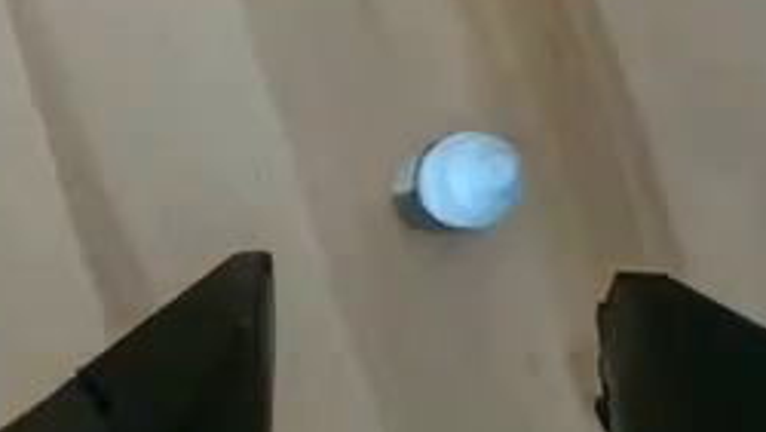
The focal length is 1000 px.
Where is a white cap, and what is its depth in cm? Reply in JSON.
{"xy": [467, 166], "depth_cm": 17.0}
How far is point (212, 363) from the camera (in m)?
0.077
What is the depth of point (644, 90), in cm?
22.6
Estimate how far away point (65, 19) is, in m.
0.205
